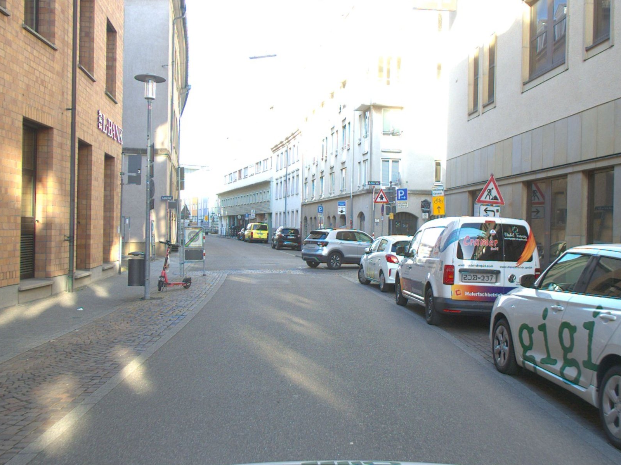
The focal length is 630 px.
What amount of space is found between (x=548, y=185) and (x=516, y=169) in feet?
3.03

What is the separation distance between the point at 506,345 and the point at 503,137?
11102mm

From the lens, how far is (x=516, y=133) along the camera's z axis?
53.2 feet

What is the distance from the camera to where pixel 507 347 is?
702 cm

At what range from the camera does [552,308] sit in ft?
19.6

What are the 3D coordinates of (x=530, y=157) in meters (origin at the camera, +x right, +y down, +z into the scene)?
(5.43, -1.76, 15.36)

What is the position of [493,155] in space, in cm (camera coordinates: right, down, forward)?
(525, -211, 1790)

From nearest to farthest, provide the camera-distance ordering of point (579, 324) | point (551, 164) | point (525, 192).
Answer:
point (579, 324)
point (551, 164)
point (525, 192)

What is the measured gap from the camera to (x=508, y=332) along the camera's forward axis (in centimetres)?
717

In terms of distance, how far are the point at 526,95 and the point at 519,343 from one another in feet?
34.2

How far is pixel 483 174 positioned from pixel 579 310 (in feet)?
44.8

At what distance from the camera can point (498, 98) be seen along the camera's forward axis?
1712 centimetres

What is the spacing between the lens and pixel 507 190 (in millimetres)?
16782

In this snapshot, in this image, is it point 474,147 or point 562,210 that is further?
point 474,147

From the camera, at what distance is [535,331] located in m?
6.34

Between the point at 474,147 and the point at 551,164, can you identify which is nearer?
the point at 551,164

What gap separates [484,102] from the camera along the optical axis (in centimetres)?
1855

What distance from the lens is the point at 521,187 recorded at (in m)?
15.9

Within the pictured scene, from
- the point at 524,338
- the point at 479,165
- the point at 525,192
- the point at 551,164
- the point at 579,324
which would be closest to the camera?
the point at 579,324

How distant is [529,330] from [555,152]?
335 inches

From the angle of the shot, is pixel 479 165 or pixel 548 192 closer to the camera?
pixel 548 192

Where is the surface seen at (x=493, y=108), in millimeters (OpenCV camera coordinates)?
(5256, -3406, 17914)

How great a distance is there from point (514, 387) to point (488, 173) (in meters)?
12.7
